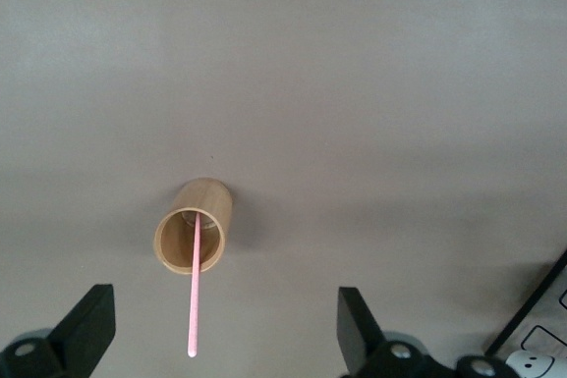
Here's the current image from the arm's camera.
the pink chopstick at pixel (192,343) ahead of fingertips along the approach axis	19.5 centimetres
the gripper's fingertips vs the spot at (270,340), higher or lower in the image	higher
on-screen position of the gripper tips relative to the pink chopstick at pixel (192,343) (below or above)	above
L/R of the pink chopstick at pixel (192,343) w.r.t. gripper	left
